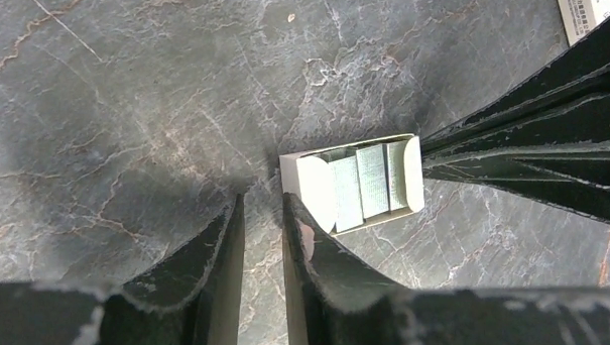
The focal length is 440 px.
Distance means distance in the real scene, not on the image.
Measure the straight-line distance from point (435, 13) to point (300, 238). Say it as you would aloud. five inches
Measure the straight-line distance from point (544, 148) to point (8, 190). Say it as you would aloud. six inches
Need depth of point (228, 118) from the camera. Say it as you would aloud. six inches
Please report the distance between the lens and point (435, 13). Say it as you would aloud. eight inches
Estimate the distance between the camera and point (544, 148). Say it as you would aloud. six inches
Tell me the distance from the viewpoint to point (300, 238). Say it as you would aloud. four inches
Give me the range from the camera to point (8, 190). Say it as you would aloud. five inches
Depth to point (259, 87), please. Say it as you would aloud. six inches
